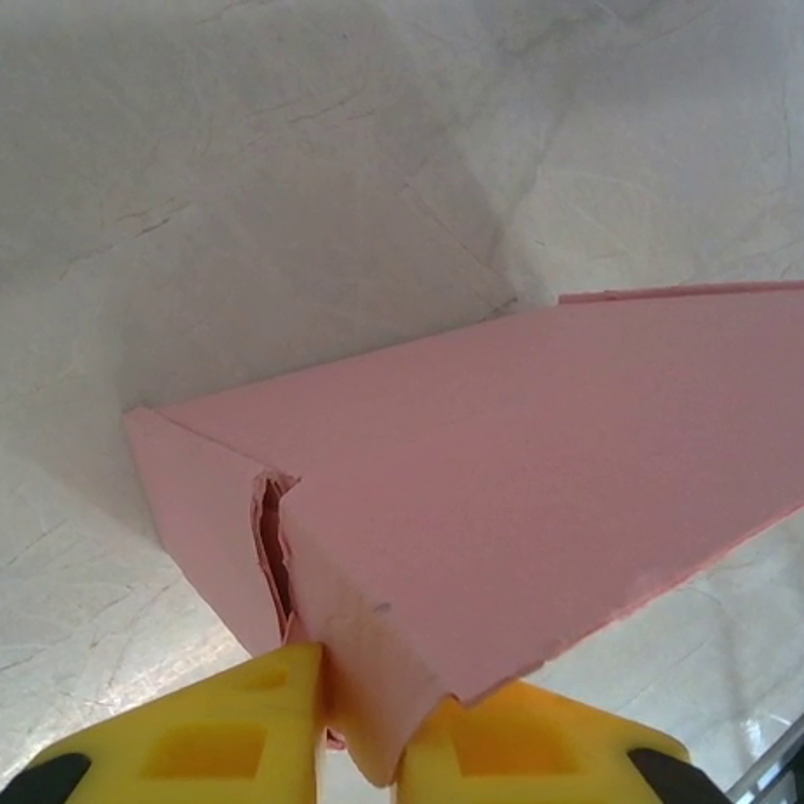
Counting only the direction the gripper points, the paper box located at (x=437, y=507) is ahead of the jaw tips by 10 mm.
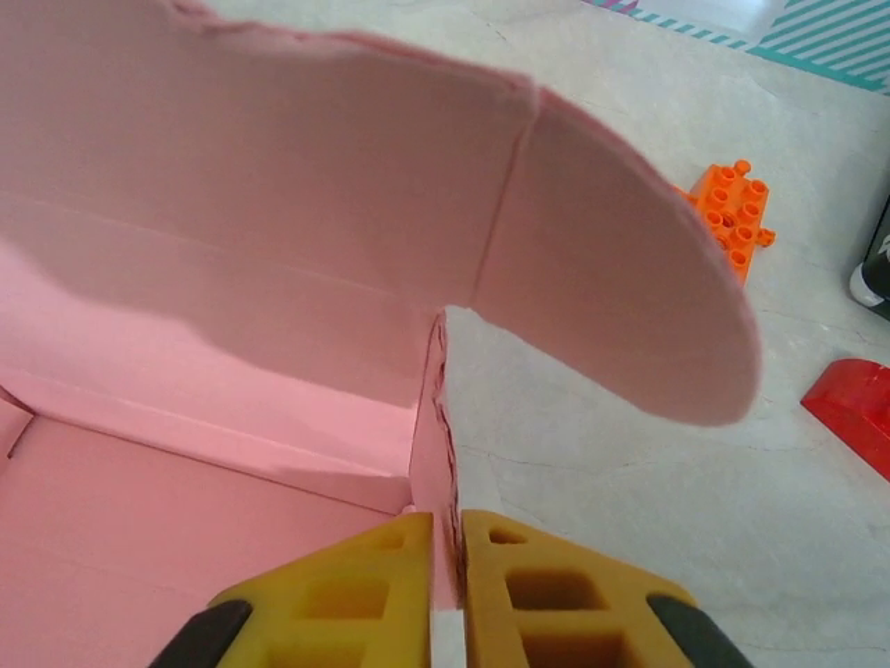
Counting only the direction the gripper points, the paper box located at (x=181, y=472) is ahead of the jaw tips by 90 mm.
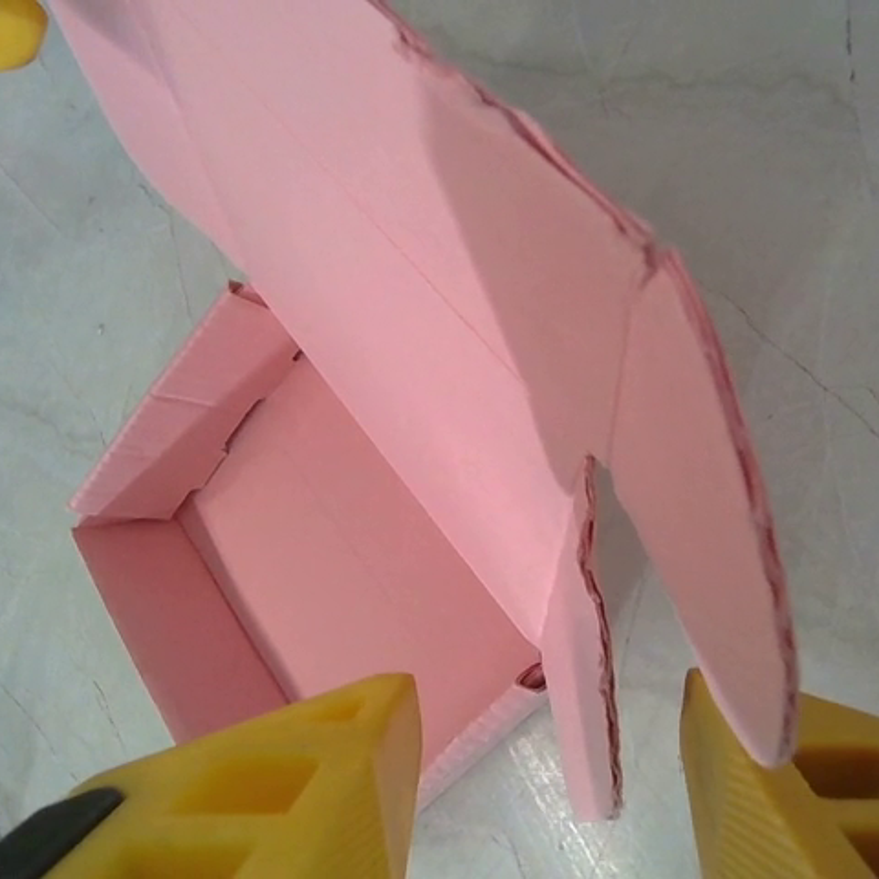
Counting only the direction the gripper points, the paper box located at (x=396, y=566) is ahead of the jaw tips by 126 mm.
